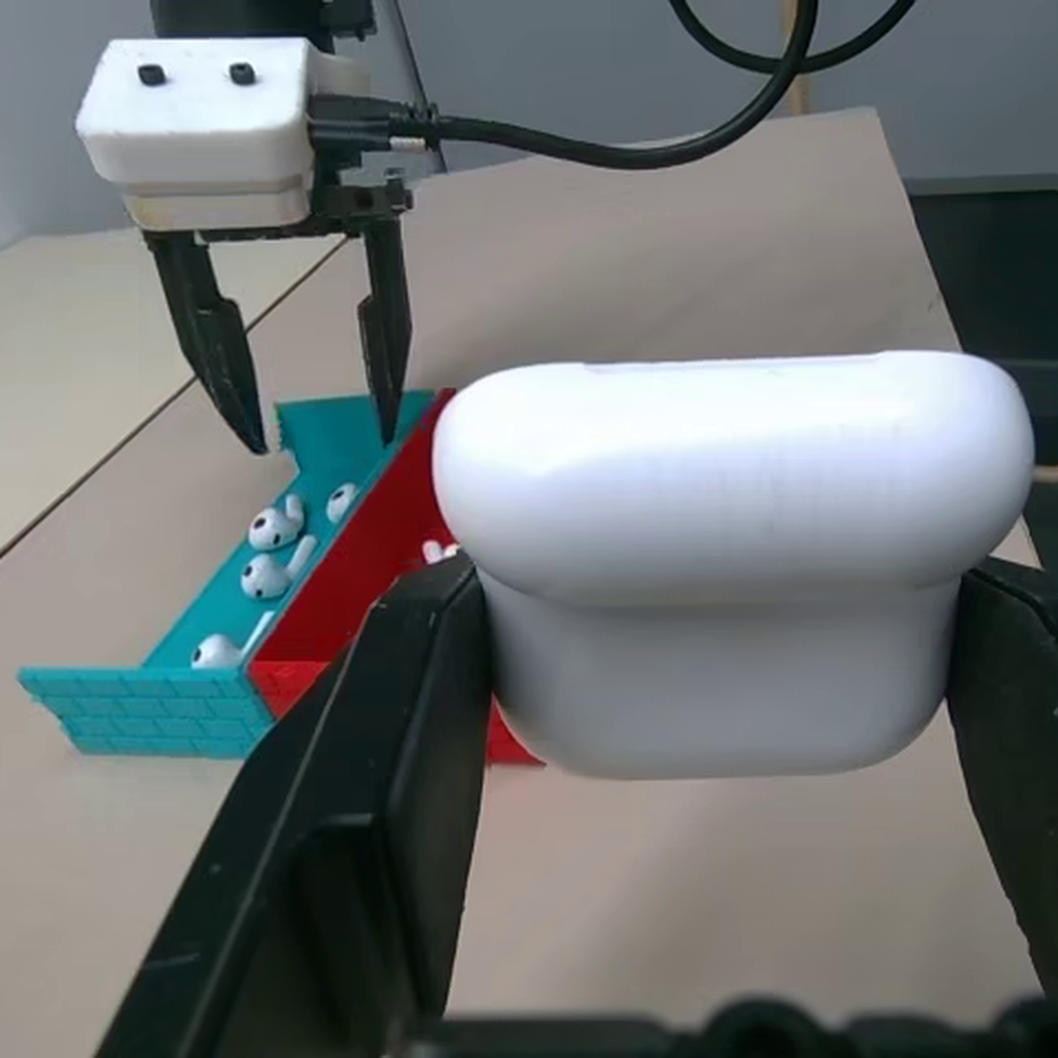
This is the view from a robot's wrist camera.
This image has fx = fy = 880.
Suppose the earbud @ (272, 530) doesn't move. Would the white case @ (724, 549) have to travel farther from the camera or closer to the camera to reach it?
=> farther
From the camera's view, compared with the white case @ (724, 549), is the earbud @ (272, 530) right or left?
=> left
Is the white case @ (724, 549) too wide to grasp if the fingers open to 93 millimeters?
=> No.
